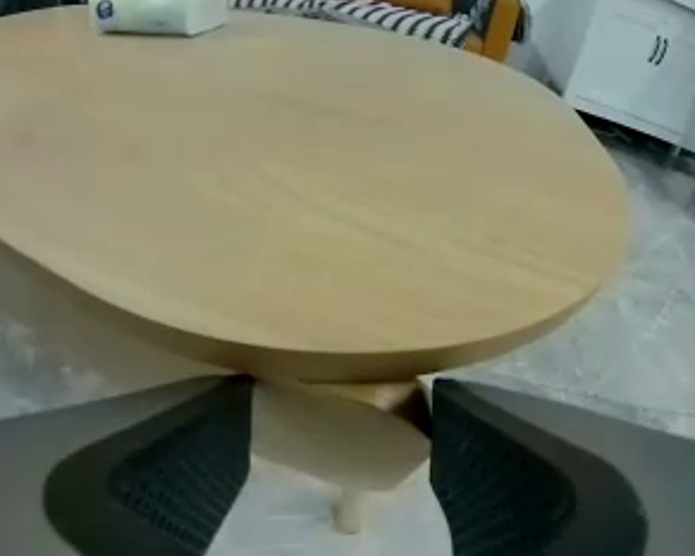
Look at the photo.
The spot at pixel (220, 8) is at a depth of 32.3 centimetres.
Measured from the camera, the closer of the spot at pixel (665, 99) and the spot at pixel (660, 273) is the spot at pixel (660, 273).
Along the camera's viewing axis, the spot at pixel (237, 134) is 15.9 centimetres out.
